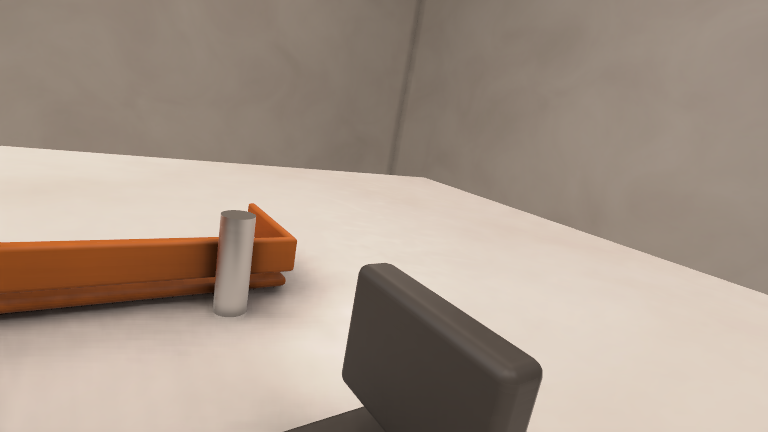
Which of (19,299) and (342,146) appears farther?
(342,146)

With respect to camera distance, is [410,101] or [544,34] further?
[410,101]

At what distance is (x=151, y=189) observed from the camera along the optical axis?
40.3 cm

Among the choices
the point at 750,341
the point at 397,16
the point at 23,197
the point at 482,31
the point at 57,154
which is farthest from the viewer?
the point at 397,16

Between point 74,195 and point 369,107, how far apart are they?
2561mm

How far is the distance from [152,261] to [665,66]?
194.6 centimetres

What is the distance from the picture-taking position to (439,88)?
103.74 inches

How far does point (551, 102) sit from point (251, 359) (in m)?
2.108

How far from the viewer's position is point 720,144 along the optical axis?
146.8 cm

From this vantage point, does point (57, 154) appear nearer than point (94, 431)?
No

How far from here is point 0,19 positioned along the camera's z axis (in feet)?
5.614

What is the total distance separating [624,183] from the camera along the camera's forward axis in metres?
1.729

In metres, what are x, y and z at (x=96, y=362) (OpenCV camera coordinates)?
(-0.108, 0.055, 0.157)

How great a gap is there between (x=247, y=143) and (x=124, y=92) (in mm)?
638

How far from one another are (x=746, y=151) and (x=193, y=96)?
2.397m

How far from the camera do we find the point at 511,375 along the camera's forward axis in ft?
0.249

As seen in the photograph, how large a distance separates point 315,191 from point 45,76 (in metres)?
2.014

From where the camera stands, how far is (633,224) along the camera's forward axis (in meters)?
1.700

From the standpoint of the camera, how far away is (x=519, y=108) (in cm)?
214.9

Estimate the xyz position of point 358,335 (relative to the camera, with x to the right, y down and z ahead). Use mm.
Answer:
(-7, 33, 115)

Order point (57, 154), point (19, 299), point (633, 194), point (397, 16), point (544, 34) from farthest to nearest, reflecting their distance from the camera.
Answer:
point (397, 16), point (544, 34), point (633, 194), point (57, 154), point (19, 299)

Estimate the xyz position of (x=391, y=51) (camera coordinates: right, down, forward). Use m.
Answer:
(0.050, -1.094, 2.770)

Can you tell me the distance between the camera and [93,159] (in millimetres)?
485
